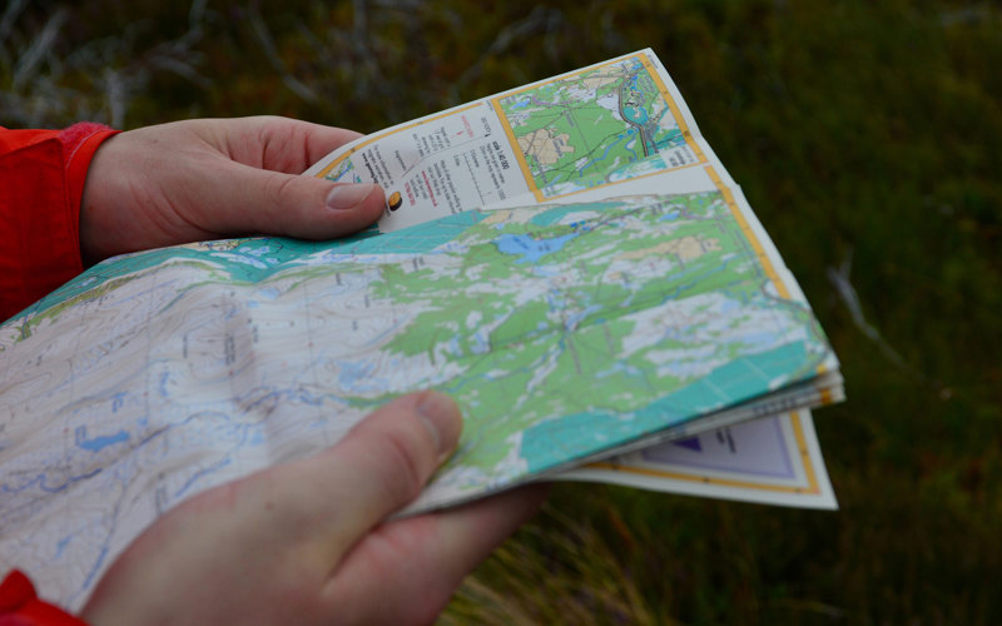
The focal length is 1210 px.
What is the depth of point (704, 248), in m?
0.58
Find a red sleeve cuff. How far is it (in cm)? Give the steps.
Position in the image: (80, 164)
Edges: (77, 271), (85, 122)
Span in the image = sqrt((85 - 77)**2 + (271 - 122)**2) = 149 px
Physical span ~ 8.5 cm
Distance from the camera = focal length * physical span / span in the image = 1210 * 8.5 / 149 = 69.0 cm
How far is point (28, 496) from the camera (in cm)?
54.7
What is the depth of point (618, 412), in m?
0.53
